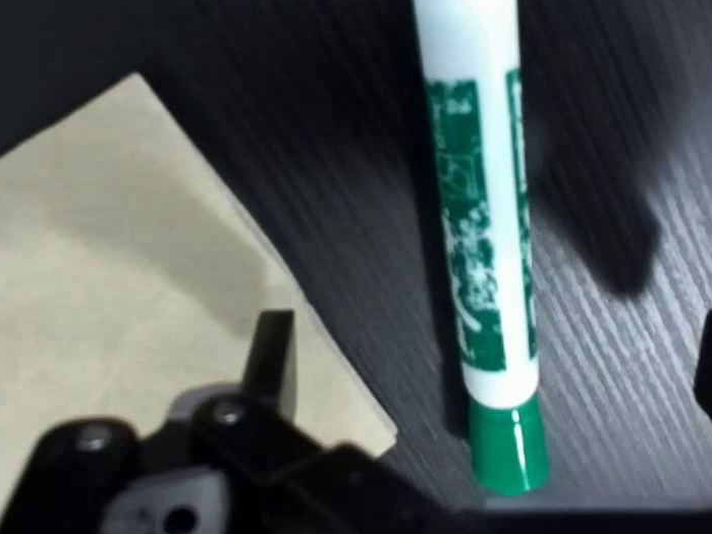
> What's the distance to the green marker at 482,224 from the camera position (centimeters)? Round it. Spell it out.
Fifteen centimetres.
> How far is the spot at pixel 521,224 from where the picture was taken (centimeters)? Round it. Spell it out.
Fifteen centimetres.
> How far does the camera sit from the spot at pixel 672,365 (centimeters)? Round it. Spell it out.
Nineteen centimetres.
